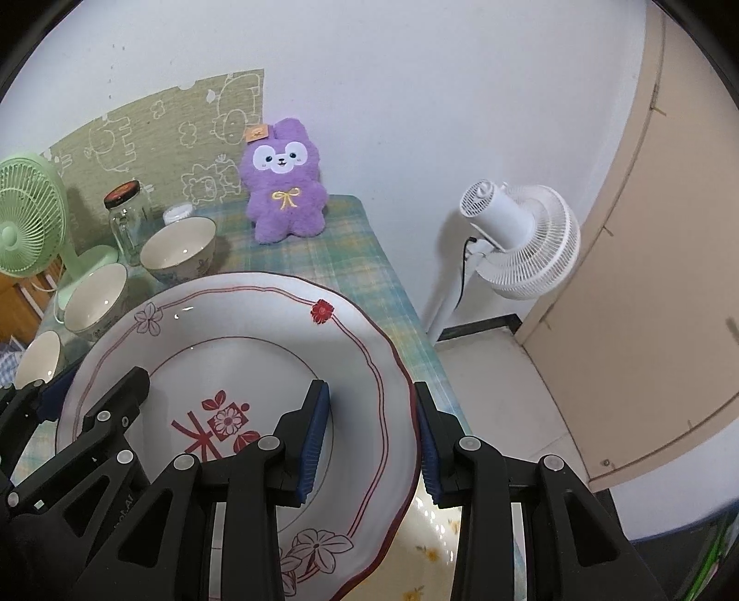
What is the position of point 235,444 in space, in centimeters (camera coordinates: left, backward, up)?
(6.1, -11.3, -5.9)

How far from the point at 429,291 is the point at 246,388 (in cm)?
84.4

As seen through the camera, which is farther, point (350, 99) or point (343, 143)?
point (343, 143)

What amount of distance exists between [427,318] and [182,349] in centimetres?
97.0

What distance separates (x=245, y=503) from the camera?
0.174ft

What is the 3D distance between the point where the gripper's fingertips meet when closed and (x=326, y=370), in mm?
23

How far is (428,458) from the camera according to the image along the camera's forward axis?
0.081 meters

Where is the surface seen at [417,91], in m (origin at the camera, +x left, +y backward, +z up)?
(-0.097, -0.420, 0.441)

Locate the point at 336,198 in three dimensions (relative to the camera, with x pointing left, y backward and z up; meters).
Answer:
(0.064, -0.545, 0.242)

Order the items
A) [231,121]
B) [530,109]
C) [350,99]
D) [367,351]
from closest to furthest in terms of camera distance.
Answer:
[367,351]
[231,121]
[350,99]
[530,109]

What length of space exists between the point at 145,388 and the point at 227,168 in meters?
0.485

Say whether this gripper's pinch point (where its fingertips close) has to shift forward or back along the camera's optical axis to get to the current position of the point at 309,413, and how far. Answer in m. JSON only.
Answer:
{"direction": "back", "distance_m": 0.035}

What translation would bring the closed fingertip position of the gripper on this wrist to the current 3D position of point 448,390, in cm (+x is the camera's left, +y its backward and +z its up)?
(-8.9, -17.1, -4.5)

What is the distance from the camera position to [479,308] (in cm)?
112.8

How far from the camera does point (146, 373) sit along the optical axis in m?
0.115

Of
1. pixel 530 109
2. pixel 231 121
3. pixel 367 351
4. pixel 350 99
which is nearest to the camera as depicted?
pixel 367 351

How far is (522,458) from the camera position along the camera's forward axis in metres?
0.920

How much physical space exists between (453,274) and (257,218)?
0.662 metres

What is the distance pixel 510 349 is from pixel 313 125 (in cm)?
124.2

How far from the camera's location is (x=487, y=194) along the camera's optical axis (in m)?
0.479

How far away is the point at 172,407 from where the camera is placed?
0.119m

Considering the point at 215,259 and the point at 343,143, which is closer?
the point at 215,259

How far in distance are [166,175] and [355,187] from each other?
15.77 inches

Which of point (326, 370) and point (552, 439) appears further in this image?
point (552, 439)

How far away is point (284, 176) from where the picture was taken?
1.279ft

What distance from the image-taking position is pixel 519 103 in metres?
0.461

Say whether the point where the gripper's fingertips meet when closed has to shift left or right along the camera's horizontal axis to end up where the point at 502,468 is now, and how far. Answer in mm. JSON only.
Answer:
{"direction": "right", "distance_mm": 36}
